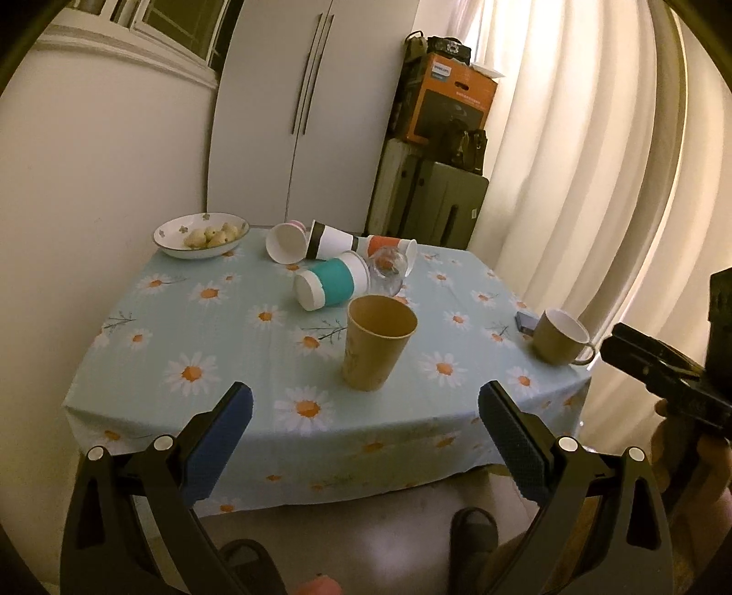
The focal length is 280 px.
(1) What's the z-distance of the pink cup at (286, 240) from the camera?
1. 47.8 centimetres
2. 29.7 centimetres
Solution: 1.
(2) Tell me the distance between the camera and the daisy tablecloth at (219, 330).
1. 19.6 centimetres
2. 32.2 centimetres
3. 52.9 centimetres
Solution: 2.
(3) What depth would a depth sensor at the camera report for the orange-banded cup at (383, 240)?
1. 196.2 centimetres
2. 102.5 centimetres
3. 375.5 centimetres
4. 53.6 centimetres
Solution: 4.
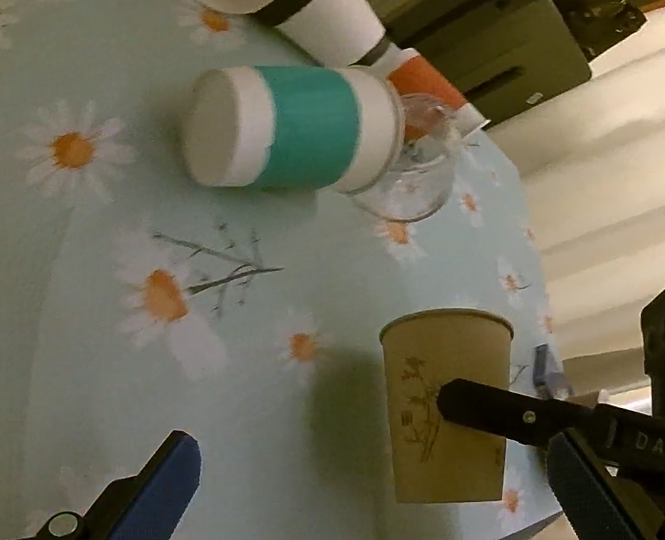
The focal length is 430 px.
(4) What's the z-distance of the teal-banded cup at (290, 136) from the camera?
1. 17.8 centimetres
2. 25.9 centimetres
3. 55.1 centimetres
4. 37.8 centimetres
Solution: 1.
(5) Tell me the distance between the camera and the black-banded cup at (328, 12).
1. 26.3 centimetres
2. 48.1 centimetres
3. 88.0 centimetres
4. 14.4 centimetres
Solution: 1.
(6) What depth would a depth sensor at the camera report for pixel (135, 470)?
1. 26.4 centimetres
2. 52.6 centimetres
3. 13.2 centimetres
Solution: 3.
